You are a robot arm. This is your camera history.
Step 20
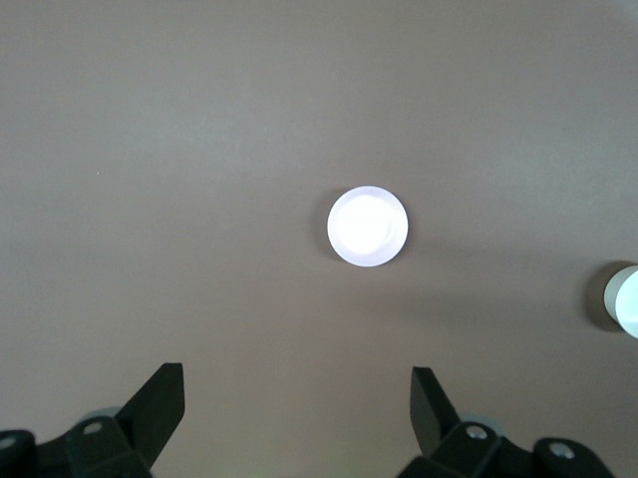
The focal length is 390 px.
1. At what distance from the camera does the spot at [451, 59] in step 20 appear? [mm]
582
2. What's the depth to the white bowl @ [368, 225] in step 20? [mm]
621
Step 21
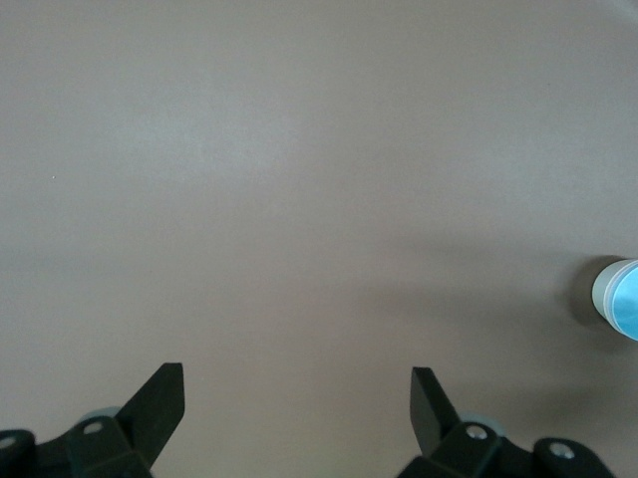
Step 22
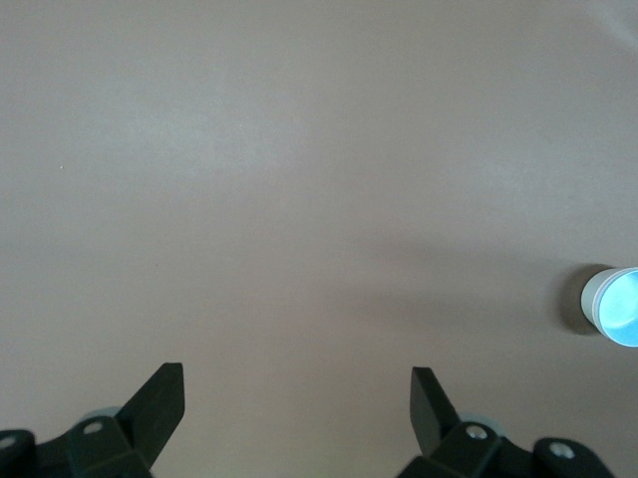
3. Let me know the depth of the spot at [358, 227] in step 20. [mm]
622
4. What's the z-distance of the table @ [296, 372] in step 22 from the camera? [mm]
640
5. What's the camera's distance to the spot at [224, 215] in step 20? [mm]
632
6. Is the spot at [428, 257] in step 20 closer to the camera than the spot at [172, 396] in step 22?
no
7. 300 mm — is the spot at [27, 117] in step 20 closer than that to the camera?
no
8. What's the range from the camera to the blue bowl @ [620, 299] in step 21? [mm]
523
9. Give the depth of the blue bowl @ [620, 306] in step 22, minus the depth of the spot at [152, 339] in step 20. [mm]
-100
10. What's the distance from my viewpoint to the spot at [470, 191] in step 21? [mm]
578
